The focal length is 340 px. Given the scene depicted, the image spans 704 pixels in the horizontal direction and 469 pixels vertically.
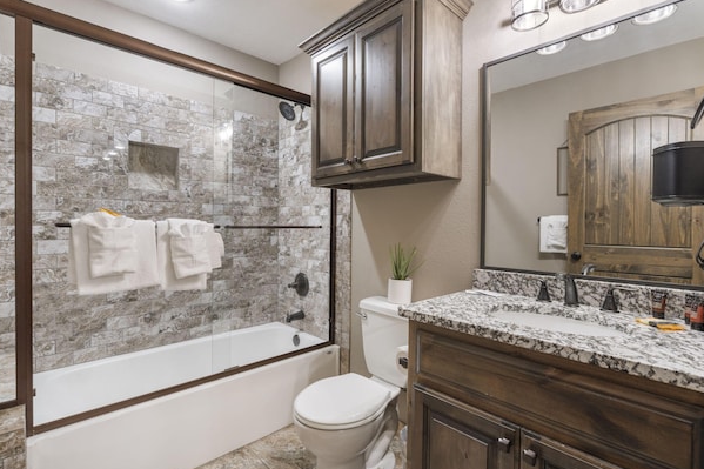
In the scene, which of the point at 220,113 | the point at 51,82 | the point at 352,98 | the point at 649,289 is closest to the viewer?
the point at 649,289

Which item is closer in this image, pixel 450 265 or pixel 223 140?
pixel 450 265

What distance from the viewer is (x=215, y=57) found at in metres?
2.60

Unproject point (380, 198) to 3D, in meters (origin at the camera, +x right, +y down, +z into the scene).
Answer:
(0.17, -0.23, 2.10)

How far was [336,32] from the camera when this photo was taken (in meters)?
1.76

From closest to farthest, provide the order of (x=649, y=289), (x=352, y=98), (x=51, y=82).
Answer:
1. (x=649, y=289)
2. (x=352, y=98)
3. (x=51, y=82)

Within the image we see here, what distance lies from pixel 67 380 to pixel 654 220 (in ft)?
9.87

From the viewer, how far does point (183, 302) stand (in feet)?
8.45

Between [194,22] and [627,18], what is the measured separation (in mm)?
2434

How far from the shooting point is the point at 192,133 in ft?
8.53

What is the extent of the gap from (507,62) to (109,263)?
6.58ft

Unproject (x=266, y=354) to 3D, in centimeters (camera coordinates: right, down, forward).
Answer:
(-61, 85, 246)

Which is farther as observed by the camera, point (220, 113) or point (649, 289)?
point (220, 113)

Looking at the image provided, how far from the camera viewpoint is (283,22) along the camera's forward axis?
232 centimetres

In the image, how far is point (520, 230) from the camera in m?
1.53

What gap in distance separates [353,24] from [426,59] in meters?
0.47

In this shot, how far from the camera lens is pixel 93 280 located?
153cm

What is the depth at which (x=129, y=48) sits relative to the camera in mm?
1630

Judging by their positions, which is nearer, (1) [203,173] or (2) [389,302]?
(2) [389,302]

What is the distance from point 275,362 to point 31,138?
163cm

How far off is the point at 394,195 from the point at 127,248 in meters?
1.38

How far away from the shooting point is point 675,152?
0.94 metres

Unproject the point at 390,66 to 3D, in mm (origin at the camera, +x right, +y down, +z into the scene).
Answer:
(174, -752, 1517)
